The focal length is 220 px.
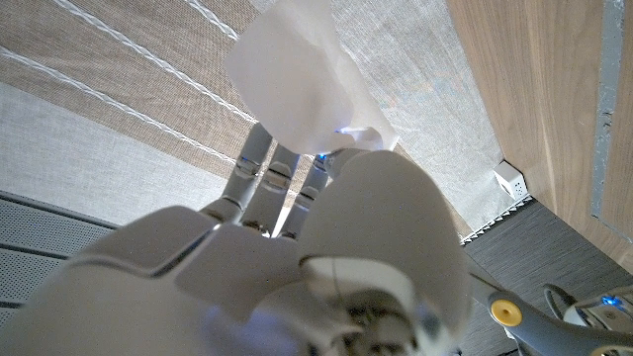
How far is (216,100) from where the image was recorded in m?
0.366

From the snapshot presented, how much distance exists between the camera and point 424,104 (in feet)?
1.752

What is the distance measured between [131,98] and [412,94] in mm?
538

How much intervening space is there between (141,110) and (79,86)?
7.2 centimetres

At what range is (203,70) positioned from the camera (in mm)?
336

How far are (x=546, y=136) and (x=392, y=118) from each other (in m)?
0.309

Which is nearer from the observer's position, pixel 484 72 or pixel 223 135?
pixel 223 135

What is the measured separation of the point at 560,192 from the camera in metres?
0.573

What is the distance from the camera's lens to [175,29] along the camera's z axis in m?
0.299

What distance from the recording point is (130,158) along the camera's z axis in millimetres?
387

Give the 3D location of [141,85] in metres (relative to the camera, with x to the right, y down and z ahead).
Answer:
(-0.267, -0.138, 0.328)

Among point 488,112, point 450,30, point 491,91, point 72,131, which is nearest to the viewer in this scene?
point 72,131

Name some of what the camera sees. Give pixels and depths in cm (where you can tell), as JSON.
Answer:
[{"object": "white box", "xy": [509, 181], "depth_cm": 71.4}, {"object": "tissue", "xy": [288, 79]}]

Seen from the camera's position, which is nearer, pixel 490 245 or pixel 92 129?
pixel 92 129

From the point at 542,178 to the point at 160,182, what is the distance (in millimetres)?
935

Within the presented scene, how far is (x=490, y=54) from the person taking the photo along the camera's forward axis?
41.8 centimetres

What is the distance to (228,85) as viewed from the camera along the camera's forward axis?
35.8 centimetres

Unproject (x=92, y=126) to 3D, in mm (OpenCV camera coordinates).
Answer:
(-358, -86, 345)
